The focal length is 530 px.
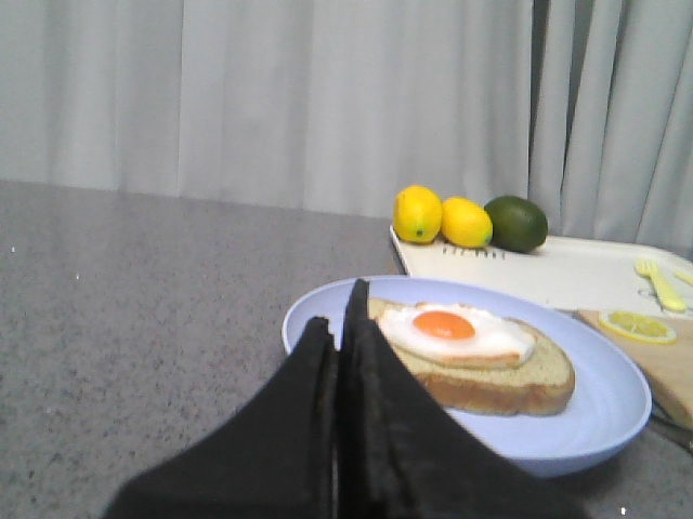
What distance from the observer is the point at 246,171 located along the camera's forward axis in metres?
0.783

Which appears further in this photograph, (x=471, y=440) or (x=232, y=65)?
(x=232, y=65)

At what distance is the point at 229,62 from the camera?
0.736m

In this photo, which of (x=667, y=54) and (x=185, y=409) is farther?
(x=667, y=54)

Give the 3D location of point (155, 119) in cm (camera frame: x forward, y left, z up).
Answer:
(75.5, 27.1, 16.4)

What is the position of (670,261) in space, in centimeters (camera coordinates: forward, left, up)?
(70.3, -42.5, -3.4)

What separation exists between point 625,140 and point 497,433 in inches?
25.20

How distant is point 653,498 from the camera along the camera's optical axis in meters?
0.270

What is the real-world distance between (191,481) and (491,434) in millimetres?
278

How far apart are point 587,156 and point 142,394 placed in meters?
0.716

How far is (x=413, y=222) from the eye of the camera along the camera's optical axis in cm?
64.8

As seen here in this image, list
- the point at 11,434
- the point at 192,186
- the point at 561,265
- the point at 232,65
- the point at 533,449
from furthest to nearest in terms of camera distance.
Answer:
the point at 192,186 > the point at 232,65 > the point at 561,265 > the point at 533,449 > the point at 11,434

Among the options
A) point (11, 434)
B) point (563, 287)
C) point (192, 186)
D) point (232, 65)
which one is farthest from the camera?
point (192, 186)

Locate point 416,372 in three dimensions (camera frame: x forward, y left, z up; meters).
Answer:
(0.314, -0.041, -0.081)

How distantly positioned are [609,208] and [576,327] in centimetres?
50.1

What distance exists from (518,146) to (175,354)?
0.594 metres

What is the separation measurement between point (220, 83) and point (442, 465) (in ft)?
2.441

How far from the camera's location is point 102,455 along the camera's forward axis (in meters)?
0.255

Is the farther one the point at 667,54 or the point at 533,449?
the point at 667,54

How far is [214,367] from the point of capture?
0.344 meters

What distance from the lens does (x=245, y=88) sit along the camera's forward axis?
74.8 centimetres

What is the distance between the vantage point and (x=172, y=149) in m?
0.768

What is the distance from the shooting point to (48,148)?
0.763 m
